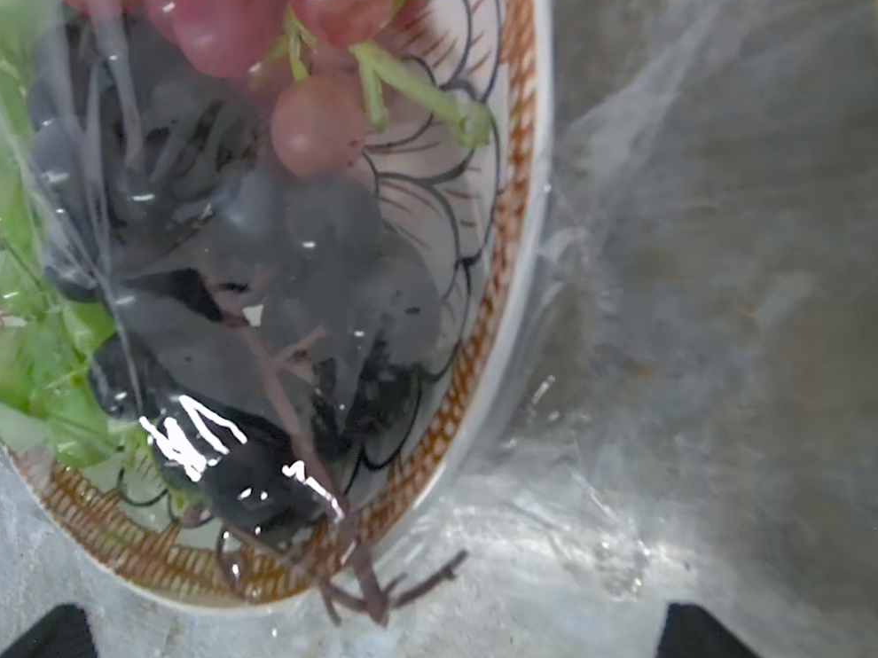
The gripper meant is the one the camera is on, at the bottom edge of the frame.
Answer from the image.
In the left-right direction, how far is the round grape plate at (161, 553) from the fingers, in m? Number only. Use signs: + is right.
-0.058
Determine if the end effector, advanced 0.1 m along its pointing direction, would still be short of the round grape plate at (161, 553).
no
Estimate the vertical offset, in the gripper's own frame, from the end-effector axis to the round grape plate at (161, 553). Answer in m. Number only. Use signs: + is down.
0.034
